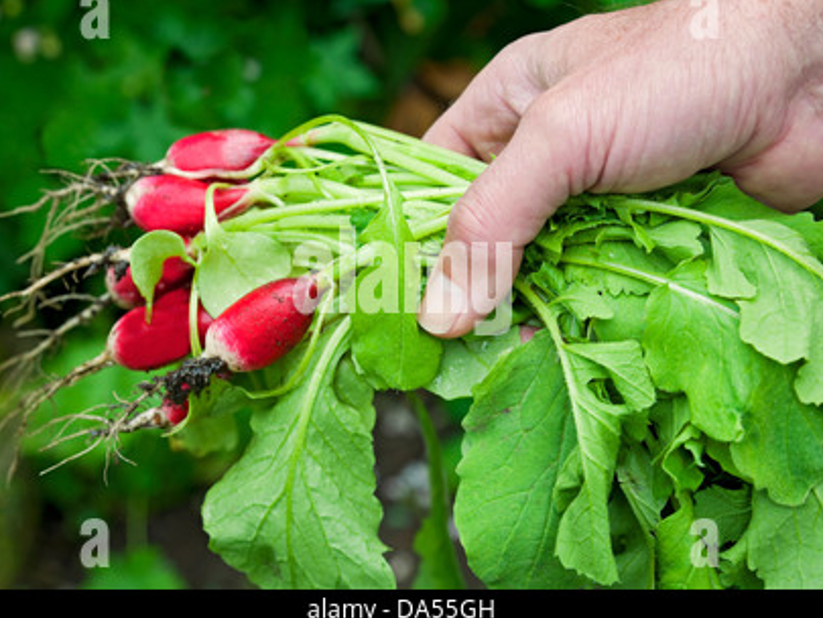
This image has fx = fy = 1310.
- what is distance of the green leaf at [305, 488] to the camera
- Estimated at 39.9 centimeters.
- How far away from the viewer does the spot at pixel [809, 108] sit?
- Roughly 41.7 centimeters from the viewpoint.
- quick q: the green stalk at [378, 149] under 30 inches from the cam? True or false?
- true
